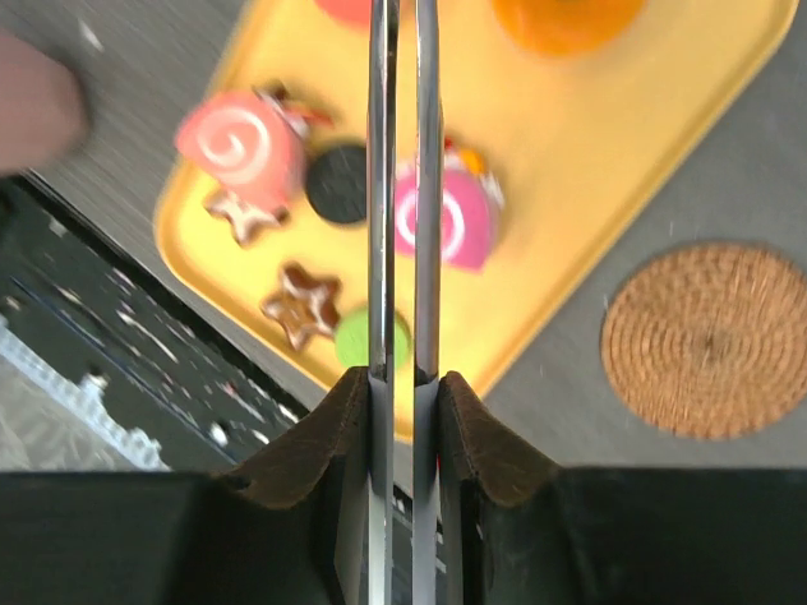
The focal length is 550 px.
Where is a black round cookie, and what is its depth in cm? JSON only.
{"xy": [335, 184], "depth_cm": 29.8}
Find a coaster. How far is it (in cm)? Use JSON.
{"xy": [715, 322], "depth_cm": 28.2}
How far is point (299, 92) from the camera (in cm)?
30.0
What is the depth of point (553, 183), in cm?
28.3
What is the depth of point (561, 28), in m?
0.231
